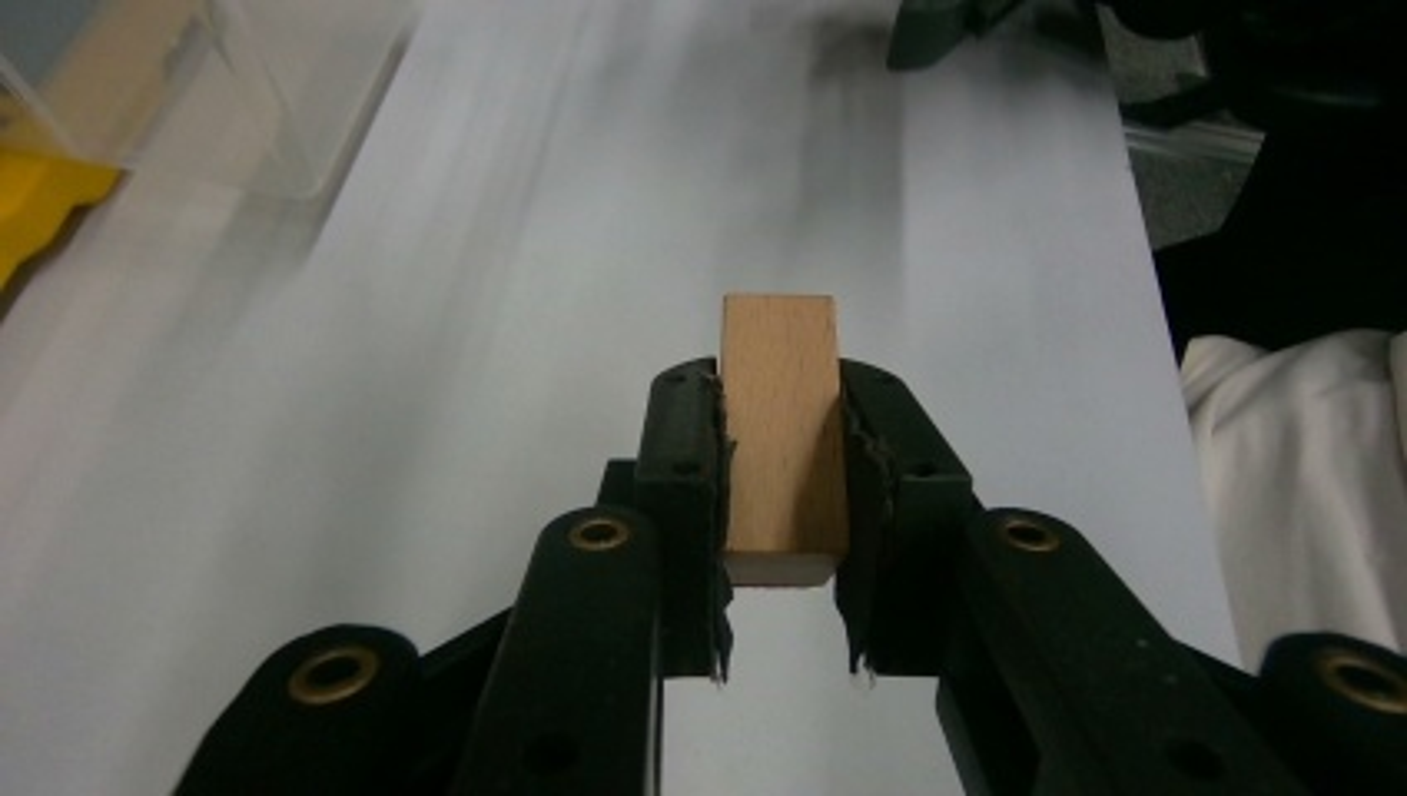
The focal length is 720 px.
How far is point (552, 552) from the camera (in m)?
0.068
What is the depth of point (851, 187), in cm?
26.9
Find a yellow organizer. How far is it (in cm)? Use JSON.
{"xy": [51, 187], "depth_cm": 21.2}
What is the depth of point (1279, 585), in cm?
24.6
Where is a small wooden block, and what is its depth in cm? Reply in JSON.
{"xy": [788, 522], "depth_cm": 8.4}
